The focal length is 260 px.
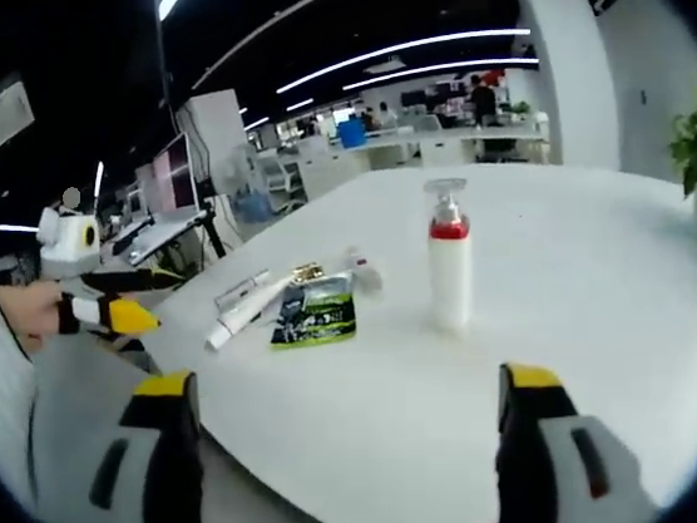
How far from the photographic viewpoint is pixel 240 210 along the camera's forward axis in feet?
12.10

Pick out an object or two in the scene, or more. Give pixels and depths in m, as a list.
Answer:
- upright white red-collared pump bottle [449,264]: 0.234 m

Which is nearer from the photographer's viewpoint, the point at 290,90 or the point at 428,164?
the point at 428,164

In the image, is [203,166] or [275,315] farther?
[203,166]

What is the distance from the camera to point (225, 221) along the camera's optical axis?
2.10m

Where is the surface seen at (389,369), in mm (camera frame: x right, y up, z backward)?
(43, -113, -258)

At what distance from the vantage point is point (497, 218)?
0.49 m

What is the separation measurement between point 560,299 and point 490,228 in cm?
23.4

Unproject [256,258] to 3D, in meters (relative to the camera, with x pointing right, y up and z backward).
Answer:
(-0.221, 0.005, -0.603)

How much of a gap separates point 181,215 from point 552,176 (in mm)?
1226

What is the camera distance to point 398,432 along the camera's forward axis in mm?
191

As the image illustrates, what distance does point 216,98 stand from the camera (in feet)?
12.46

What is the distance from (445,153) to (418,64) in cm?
423.5

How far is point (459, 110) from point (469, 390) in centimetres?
511.5

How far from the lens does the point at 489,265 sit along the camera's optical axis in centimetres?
36.5

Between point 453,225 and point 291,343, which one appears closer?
point 453,225

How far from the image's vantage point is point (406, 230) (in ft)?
1.79

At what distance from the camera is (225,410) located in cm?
24.1
